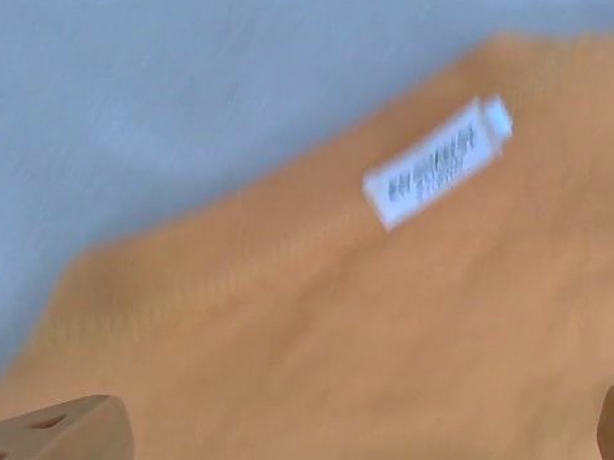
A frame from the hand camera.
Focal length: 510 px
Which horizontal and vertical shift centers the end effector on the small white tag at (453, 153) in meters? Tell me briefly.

Adjust 0.028 meters right and 0.025 meters up.

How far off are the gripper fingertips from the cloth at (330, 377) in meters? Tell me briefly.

roughly 0.052 meters

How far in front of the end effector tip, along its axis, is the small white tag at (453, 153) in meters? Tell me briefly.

About 0.079 meters.

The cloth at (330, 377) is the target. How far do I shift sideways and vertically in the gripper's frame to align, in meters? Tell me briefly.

The gripper should go 0.008 meters left and 0.030 meters down.

